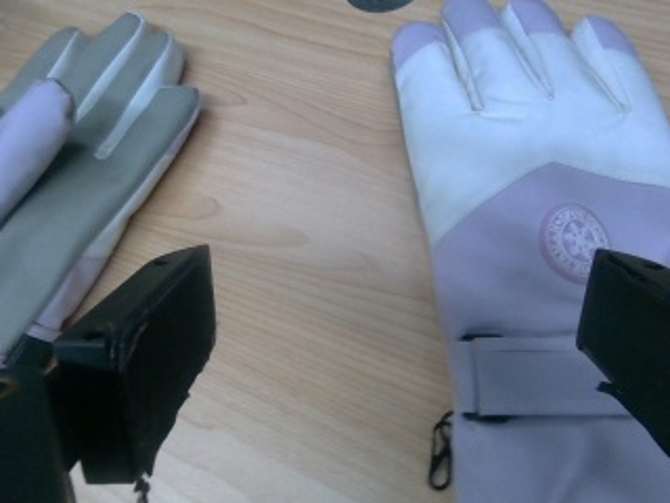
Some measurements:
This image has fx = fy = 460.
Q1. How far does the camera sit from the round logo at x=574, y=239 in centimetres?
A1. 16.3 centimetres.

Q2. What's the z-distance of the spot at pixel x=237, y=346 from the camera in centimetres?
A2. 21.2 centimetres.

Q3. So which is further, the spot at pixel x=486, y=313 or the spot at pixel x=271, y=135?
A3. The spot at pixel x=271, y=135.

